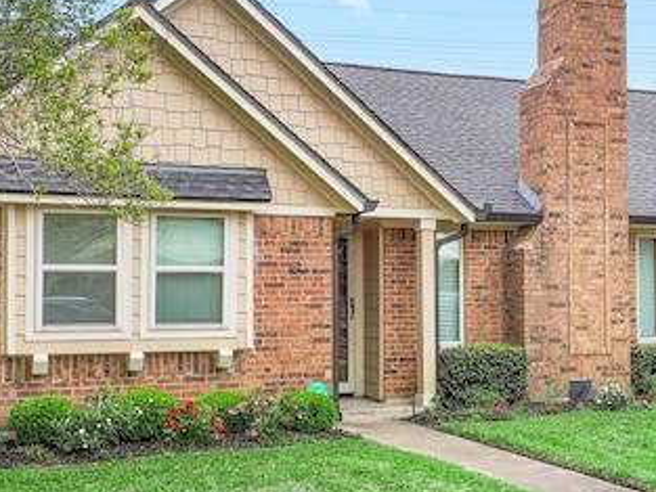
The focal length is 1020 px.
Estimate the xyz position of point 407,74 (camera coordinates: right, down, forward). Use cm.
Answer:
(143, -306, 1815)

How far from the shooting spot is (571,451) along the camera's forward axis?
946cm

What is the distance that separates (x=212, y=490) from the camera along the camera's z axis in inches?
311

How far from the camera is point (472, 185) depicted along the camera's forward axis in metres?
14.4

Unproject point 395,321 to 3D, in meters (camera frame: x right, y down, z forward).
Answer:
(0.89, 1.00, 13.51)

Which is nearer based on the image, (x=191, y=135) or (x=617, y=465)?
(x=617, y=465)

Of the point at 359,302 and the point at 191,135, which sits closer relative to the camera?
the point at 191,135

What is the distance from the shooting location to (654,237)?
15.1m

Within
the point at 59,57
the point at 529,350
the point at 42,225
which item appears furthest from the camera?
the point at 529,350

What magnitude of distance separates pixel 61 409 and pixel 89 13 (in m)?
5.03

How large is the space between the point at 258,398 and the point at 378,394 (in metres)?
3.00

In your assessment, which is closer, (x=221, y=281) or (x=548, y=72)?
(x=221, y=281)

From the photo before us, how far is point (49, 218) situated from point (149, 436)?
2.50 metres

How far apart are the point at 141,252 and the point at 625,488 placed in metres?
5.71

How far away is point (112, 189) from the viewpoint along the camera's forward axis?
20.7 ft

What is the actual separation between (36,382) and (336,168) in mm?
4298

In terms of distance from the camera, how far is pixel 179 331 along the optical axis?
11304mm

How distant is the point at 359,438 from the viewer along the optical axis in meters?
10.7

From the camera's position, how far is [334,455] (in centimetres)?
953

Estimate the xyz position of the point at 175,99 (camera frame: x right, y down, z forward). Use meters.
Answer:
(-1.67, -1.63, 11.64)

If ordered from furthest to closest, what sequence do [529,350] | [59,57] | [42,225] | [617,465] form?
[529,350]
[42,225]
[617,465]
[59,57]

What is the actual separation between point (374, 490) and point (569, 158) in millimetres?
7414

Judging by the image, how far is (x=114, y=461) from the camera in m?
9.53
